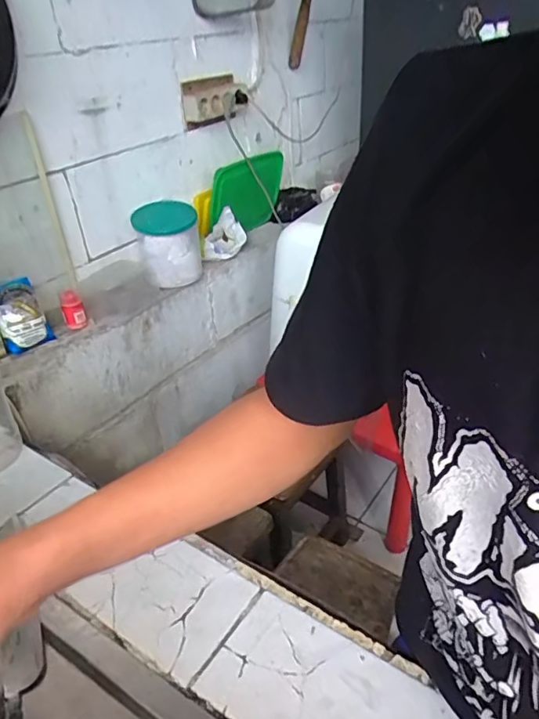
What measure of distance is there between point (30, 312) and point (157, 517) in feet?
2.506

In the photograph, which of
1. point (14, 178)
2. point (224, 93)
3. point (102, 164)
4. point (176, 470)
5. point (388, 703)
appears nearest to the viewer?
point (176, 470)

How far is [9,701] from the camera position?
1.497ft

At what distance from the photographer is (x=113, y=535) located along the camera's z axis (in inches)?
13.31

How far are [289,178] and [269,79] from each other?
28.4 cm

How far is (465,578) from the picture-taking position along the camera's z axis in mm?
280

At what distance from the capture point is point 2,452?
28.47 inches

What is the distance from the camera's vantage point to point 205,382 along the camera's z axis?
4.553ft

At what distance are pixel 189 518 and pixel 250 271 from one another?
1088mm

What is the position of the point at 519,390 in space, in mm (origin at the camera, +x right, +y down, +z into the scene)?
(96, 12, 202)

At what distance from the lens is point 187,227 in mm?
1144

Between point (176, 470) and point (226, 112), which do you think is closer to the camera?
point (176, 470)

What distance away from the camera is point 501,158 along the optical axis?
20.7 centimetres

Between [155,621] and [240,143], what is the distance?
120.6 cm

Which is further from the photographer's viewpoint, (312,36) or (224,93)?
(312,36)

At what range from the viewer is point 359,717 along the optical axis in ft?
1.452

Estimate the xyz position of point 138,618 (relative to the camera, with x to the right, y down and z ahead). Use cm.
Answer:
(-12.9, 25.4, 51.5)

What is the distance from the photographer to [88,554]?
328mm

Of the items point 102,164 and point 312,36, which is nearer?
point 102,164

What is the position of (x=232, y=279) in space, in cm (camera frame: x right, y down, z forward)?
(-9.5, -20.6, 134.5)

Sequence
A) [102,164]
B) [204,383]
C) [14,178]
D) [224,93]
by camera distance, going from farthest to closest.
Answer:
[204,383] > [224,93] > [102,164] > [14,178]

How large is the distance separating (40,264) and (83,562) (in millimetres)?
858

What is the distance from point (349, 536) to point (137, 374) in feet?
2.617
